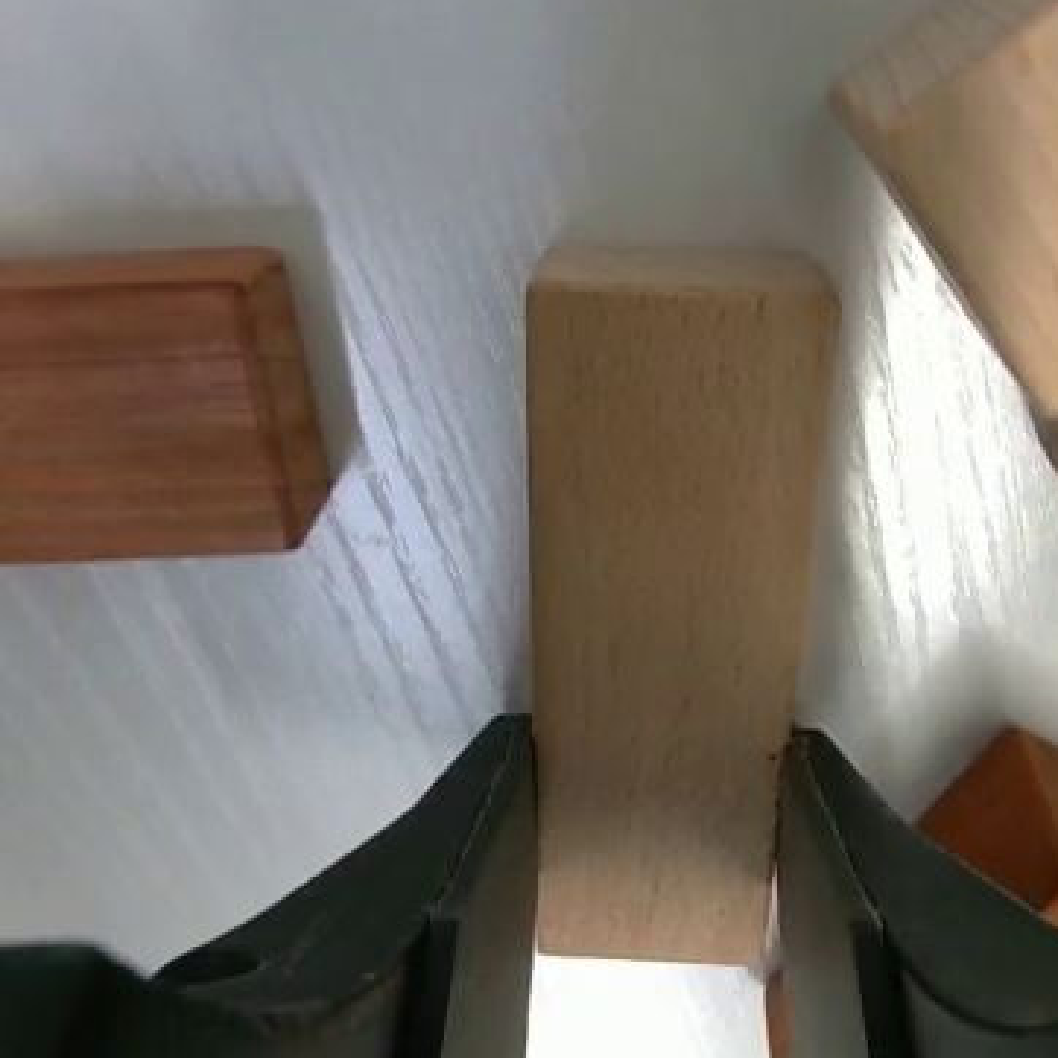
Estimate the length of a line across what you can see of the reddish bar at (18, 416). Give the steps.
Physical size ≈ 3.1 cm
Edge pixels: (11, 262), (26, 563)
Size in pixels = √((26 - 11)² + (563 - 262)²) = 301 px
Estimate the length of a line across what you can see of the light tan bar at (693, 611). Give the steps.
Physical size ≈ 2.9 cm
Edge pixels: (532, 602), (809, 618)
Size in pixels = √((809 - 532)² + (618 - 602)²) = 277 px
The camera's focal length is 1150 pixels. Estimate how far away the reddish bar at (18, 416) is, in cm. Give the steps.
Distance from the camera = focal length · physical size / size in pixels = 1150 · 3.1 / 301 = 11.8 cm
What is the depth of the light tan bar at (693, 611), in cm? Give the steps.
Distance from the camera = focal length · physical size / size in pixels = 1150 · 2.9 / 277 = 12.0 cm
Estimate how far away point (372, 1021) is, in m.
0.062
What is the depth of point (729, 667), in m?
0.121
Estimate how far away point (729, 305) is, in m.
0.105
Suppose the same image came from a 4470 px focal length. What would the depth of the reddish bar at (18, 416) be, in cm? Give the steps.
Distance from the camera = focal length · physical size / size in pixels = 4470 · 3.1 / 301 = 46.0 cm
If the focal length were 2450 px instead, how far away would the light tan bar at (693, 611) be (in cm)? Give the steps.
Distance from the camera = focal length · physical size / size in pixels = 2450 · 2.9 / 277 = 25.6 cm
